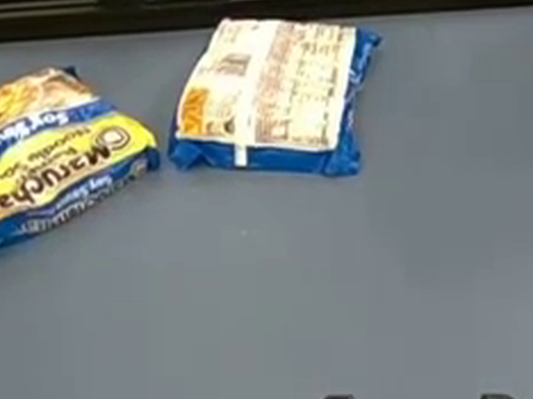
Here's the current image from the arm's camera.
(1) Estimate the blue packet at column 272, row 87's real width, not how big it looks in the image. Measure in inches. Tell me briefly.
Solution: Side to side, the width of the blue packet at column 272, row 87 is about 4.1in.
